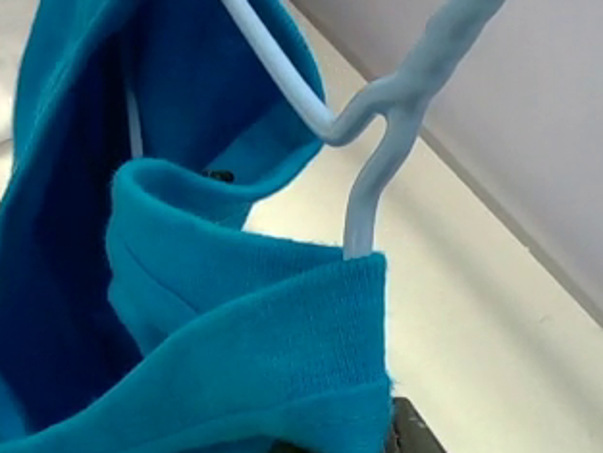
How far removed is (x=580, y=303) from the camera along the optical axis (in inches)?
25.89

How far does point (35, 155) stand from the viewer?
0.624 feet

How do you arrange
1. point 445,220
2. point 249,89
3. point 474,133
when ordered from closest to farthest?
1. point 249,89
2. point 445,220
3. point 474,133

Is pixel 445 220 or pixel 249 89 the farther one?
pixel 445 220

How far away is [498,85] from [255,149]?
0.536m

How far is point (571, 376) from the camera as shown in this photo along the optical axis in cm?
57.9

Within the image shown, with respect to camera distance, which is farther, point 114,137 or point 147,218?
point 114,137

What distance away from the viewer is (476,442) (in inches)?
20.19

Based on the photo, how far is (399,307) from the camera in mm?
577

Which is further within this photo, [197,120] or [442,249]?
[442,249]

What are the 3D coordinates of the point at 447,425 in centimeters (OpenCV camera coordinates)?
(10.3, 13.9, 51.6)

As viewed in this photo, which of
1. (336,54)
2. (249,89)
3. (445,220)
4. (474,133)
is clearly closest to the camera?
(249,89)

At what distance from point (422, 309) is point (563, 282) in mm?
170

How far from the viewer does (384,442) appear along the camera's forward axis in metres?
0.101

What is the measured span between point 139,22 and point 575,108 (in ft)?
1.694

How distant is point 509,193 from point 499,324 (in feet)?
0.525

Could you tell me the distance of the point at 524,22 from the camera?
64.5 cm

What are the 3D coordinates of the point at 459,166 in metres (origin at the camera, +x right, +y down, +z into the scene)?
(0.155, -0.057, 0.740)

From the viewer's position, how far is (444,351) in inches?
22.03

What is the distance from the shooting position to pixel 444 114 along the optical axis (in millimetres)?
742

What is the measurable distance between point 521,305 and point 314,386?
54.1cm

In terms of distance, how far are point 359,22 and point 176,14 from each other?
0.631 meters

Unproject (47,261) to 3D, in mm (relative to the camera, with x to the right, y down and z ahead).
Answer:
(-66, 9, 202)
